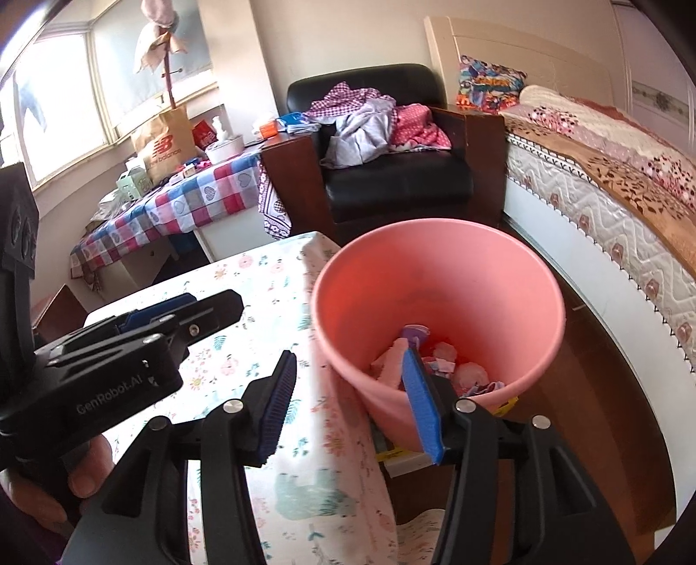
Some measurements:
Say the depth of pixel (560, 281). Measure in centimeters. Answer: 77.8 cm
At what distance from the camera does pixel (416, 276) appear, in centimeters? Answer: 33.7 cm
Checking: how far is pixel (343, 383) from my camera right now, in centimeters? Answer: 22.2 cm
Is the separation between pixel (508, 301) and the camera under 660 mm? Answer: Yes
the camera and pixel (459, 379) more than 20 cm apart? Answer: Yes
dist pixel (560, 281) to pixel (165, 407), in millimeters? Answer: 1152 mm
